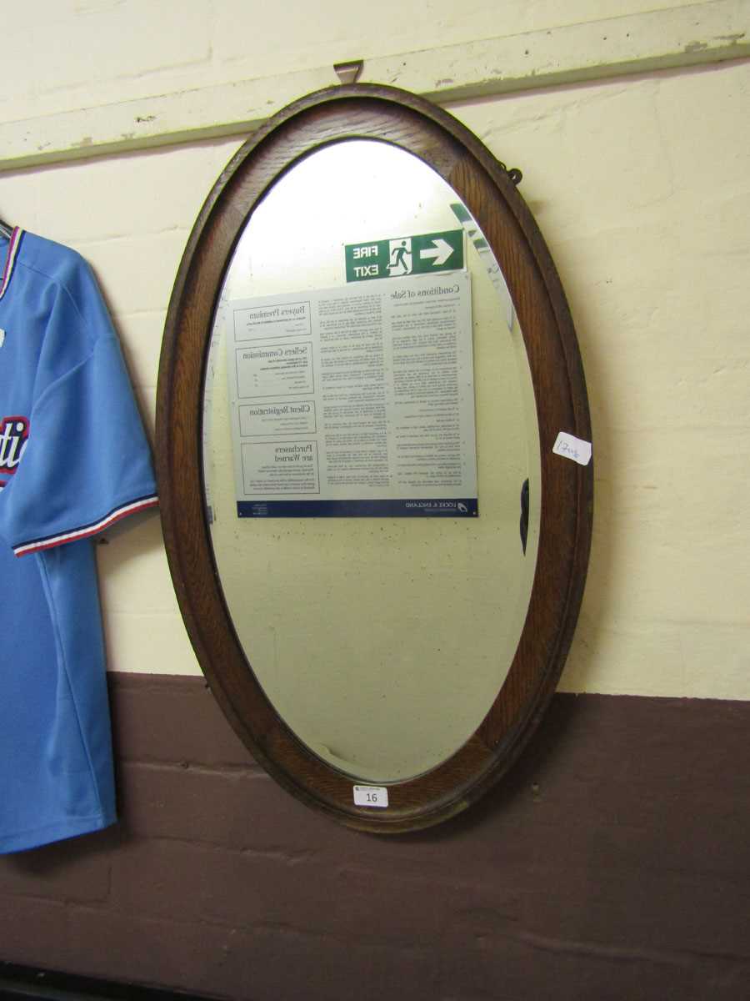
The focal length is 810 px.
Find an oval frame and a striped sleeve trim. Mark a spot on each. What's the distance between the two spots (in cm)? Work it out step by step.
Oval frame: at (551, 420), depth ≈ 84.8 cm
Striped sleeve trim: at (86, 527), depth ≈ 95.5 cm
Gap across the image ≈ 54.1 cm
Depth gap = 95.5 - 84.8 = 10.7 cm
Distance = √(gap across the image² + depth gap²) = √(54.1² + 10.7²) = 55.1 cm
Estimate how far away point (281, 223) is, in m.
0.917
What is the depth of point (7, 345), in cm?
100.1
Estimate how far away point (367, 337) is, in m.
0.899
